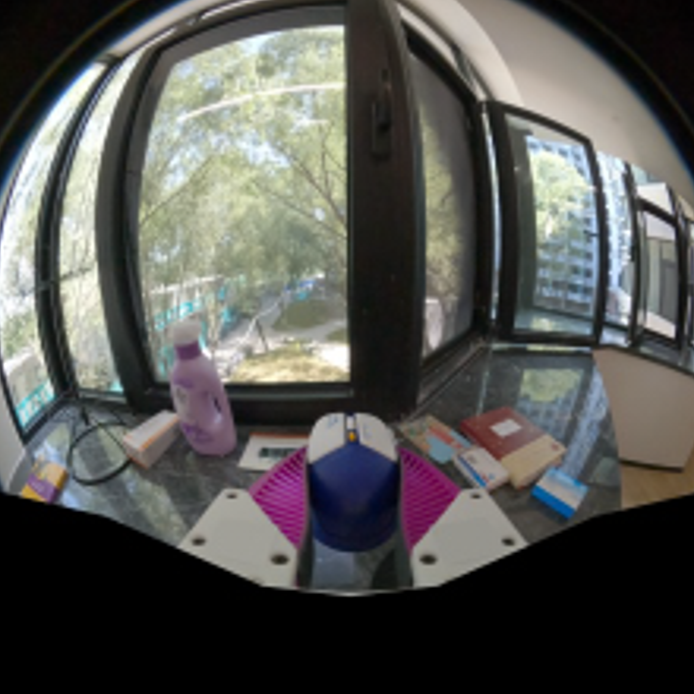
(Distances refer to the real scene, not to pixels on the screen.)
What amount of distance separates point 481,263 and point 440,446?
81.9 cm

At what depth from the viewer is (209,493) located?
39.2 cm

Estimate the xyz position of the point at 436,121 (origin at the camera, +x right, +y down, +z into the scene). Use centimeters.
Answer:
(27.6, -69.9, 59.7)

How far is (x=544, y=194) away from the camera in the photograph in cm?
81.2

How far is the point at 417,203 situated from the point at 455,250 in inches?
17.14

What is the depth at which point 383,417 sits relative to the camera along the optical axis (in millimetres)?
607

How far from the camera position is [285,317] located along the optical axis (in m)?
0.581

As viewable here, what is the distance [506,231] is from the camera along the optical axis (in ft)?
3.017

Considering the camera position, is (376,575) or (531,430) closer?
(376,575)

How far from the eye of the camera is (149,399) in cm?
56.6

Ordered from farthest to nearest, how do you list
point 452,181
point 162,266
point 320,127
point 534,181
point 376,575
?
point 534,181
point 452,181
point 162,266
point 320,127
point 376,575

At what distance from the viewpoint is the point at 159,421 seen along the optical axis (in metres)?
0.506

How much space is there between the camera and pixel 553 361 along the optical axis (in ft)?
2.917

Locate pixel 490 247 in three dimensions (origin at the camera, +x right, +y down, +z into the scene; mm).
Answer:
(586, -407, 968)

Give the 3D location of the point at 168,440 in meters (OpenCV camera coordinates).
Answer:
(-0.401, 0.209, 0.497)

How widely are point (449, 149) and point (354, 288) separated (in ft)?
2.165

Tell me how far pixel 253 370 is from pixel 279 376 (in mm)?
62

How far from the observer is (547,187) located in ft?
2.610

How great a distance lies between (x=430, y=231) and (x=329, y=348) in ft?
1.347

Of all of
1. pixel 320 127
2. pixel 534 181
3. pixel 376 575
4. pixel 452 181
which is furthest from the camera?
pixel 534 181

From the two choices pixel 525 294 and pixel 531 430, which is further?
pixel 525 294

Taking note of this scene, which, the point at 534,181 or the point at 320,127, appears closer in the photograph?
the point at 320,127

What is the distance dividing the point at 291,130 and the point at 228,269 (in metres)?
0.342
